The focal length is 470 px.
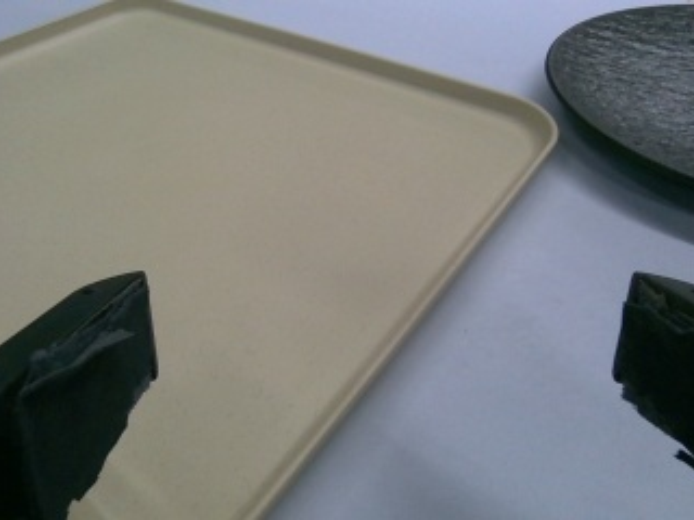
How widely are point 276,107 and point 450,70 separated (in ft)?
0.387

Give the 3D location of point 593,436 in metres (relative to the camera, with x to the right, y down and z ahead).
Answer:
(0.075, 0.054, 0.145)

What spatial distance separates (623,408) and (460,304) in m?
0.061

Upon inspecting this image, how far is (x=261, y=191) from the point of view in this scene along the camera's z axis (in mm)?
228

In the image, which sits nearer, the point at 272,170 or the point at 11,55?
the point at 272,170

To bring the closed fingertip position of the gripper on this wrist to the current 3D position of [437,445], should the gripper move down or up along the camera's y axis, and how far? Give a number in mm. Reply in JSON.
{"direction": "down", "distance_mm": 50}

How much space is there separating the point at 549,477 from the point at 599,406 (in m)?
0.031

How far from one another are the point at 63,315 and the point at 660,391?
3.78 inches

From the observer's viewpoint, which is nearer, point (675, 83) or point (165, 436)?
point (165, 436)

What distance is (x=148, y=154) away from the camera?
0.254 meters

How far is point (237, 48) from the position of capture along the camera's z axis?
335 mm

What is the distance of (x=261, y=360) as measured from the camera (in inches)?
6.54

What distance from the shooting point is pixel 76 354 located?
6.6 cm

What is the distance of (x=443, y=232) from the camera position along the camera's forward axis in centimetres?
20.4

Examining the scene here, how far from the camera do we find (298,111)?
0.902 feet

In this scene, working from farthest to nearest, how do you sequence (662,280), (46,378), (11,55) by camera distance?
(11,55) → (662,280) → (46,378)

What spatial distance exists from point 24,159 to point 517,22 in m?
0.344

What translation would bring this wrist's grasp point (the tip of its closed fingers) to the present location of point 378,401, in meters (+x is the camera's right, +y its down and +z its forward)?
(0.003, 0.040, 0.041)

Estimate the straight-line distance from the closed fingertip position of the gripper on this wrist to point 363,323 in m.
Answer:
0.064

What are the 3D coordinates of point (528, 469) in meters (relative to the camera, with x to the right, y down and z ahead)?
(0.053, 0.062, 0.139)

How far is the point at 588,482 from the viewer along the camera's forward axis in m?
0.136

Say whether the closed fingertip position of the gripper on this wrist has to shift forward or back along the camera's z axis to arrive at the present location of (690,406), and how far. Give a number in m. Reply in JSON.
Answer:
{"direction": "back", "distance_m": 0.040}

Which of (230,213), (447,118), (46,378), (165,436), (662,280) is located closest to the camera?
(46,378)

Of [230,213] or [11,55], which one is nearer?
[230,213]

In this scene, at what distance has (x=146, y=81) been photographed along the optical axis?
0.311 m

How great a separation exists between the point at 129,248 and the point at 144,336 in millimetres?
137

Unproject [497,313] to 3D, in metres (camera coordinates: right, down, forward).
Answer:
(0.056, 0.020, 0.176)
